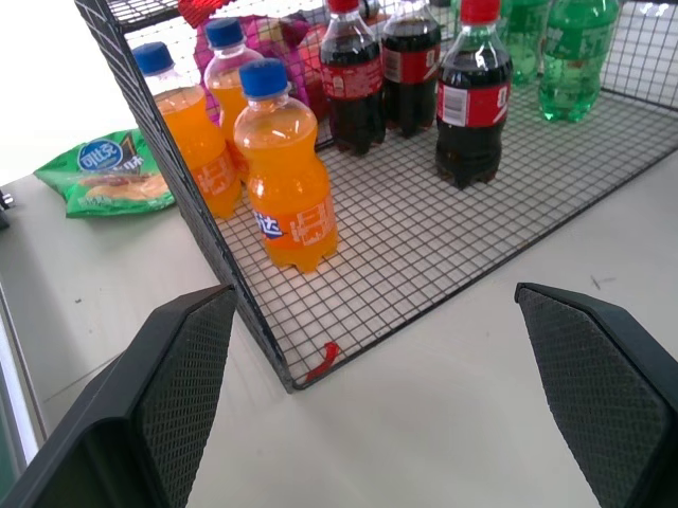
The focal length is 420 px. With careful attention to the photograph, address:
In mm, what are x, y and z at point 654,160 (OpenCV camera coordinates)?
(291, -89, 375)

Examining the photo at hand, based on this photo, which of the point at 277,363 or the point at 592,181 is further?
the point at 592,181

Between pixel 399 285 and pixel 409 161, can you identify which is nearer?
pixel 399 285

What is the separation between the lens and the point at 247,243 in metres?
0.377

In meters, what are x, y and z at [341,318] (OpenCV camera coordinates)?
(0.003, 0.044, 0.298)

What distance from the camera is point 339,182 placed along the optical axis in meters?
0.423

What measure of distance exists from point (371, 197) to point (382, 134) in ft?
0.321

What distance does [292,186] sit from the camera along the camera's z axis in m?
0.291

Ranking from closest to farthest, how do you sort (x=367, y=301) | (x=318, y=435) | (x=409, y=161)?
(x=318, y=435) → (x=367, y=301) → (x=409, y=161)

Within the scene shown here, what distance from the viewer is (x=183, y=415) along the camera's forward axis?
0.071 metres

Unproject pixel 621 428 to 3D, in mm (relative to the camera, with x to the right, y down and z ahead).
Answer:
(46, 28, 67)

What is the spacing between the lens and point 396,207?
38.1 centimetres

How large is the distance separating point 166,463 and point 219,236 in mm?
148

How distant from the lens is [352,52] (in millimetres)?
385

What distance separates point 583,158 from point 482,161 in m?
0.105

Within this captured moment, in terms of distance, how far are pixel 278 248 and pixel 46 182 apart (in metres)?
0.341

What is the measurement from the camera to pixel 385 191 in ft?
1.319

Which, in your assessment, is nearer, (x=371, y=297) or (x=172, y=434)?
(x=172, y=434)

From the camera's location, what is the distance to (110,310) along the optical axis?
1.132 feet

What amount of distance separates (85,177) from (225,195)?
7.35 inches

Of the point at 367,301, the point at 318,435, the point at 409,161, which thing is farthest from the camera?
the point at 409,161

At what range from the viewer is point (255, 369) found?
0.903 ft
